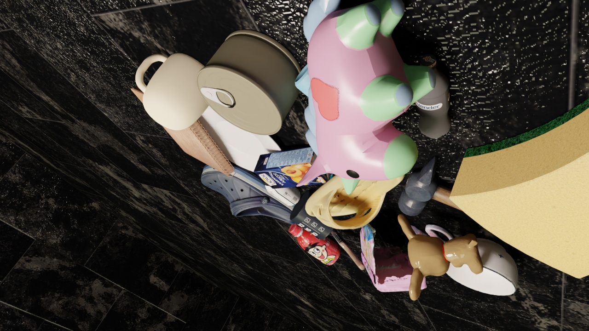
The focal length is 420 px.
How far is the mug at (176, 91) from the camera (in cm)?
67.1
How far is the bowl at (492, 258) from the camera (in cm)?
70.7
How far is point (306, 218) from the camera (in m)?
0.853
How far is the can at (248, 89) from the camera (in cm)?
56.9
